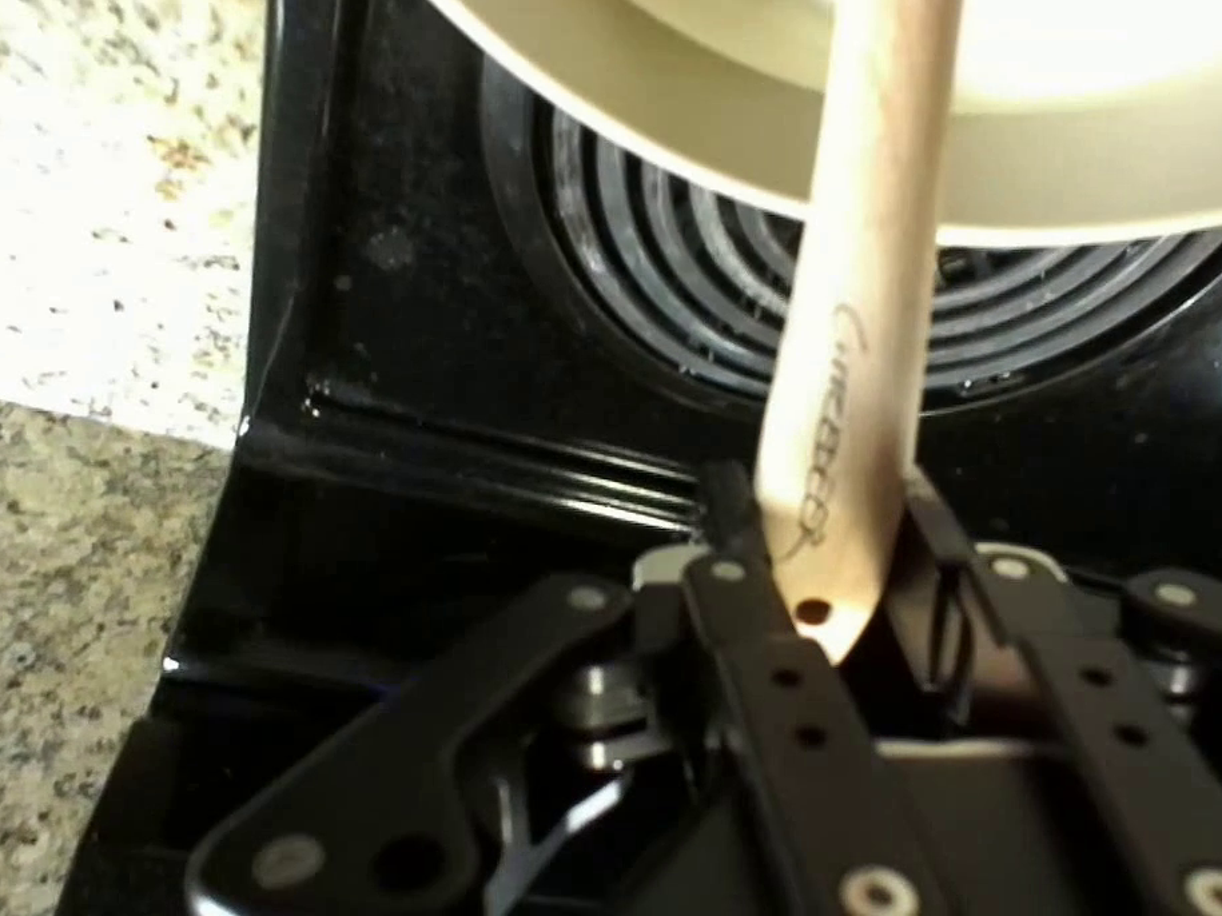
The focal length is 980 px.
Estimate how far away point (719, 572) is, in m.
0.126
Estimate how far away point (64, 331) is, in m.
0.398
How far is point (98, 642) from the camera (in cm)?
37.8
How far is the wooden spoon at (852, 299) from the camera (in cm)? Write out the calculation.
Actual size: about 2.1 cm
Endpoints: (793, 289), (929, 313)
Size in pixels = sqrt((929 - 793)^2 + (313 - 289)^2) = 138 px
Depth = focal length * actual size / size in pixels = 980 * 2.1 / 138 = 14.9 cm
